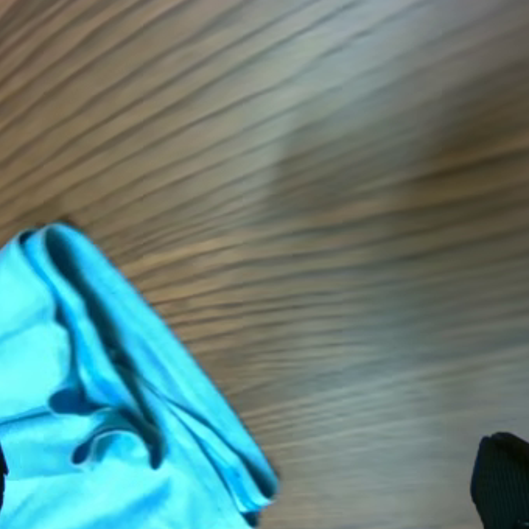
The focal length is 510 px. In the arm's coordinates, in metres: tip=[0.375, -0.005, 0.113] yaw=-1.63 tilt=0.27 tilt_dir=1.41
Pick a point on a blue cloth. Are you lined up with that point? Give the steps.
Blue cloth: pixel (44, 361)
Going straight down, the gripper lands at: (321, 247)
Error right in the picture ≈ -0.136 m
Error up in the picture ≈ -0.075 m
Picture right, in the arm's axes = (cos(yaw), sin(yaw)) = (cos(-1.63), sin(-1.63)) = (-0.059, -0.998)
Picture up, in the arm's axes = (-sin(yaw), cos(yaw)) = (0.998, -0.059)
Move = error right × picture right + error up × picture up = -0.136 × (-0.059, -0.998) + (-0.075) × (0.998, -0.059) = (-0.067, 0.140) m
New position = tip + move = (0.375, -0.005) + (-0.067, 0.140) = (0.308, 0.135) m
Length of the move = √((-0.067)² + 0.140²) = 0.155 m
Lined up (within 0.02 m)? 0.155 ≥ 0.02, so no
